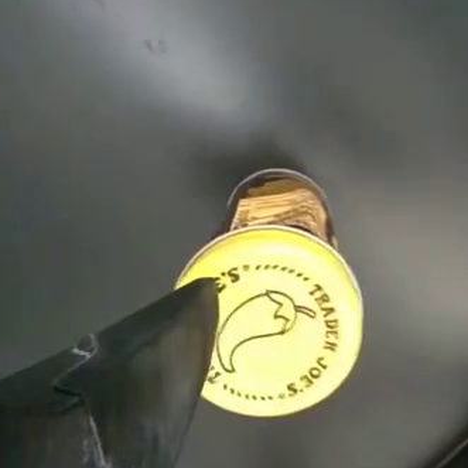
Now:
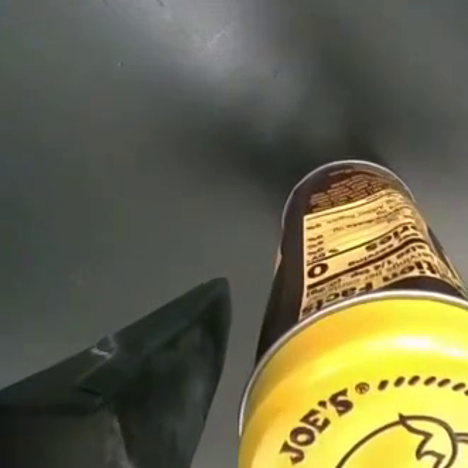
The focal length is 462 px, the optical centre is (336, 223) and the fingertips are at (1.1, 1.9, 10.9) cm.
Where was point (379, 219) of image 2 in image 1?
[290, 204]
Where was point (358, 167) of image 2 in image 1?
[286, 174]
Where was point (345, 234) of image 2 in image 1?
[264, 209]
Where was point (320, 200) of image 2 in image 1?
[254, 191]
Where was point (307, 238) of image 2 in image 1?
[239, 210]
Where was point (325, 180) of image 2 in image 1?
[261, 180]
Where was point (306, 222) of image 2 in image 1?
[240, 203]
